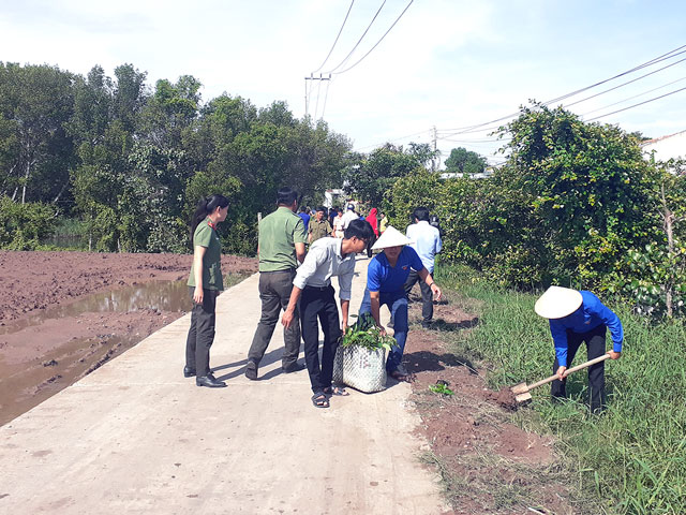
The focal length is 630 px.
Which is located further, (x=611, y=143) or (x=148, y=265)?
(x=148, y=265)

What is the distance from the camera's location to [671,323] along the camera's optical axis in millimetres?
7911

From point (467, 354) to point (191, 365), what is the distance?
326cm

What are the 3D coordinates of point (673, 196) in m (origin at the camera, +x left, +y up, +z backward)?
(-5.27, 0.96, -9.81)

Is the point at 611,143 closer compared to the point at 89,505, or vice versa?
the point at 89,505

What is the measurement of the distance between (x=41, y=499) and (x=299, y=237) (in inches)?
132

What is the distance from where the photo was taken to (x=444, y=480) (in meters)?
4.27

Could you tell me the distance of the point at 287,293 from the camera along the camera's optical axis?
6.42 meters

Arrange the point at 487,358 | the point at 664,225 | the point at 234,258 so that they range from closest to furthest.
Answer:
the point at 487,358, the point at 664,225, the point at 234,258

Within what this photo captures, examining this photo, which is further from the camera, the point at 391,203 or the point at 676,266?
the point at 391,203

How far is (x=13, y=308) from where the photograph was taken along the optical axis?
37.3ft

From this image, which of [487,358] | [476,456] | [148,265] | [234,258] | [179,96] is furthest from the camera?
[179,96]

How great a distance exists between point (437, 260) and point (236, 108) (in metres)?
16.1

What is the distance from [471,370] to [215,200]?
3.33 metres

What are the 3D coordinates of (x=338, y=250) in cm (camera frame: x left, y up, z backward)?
(4, 6, -567)

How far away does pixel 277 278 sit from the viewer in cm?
642

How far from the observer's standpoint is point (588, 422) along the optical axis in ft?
16.3

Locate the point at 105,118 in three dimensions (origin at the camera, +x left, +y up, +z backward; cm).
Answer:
(1375, 805, -3707)

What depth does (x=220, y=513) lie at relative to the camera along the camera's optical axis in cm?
382

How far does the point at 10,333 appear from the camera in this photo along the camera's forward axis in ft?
31.6

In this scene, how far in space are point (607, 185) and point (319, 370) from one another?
22.3 ft

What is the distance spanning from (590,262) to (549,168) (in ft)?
5.73

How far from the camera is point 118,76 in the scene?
42.1 m
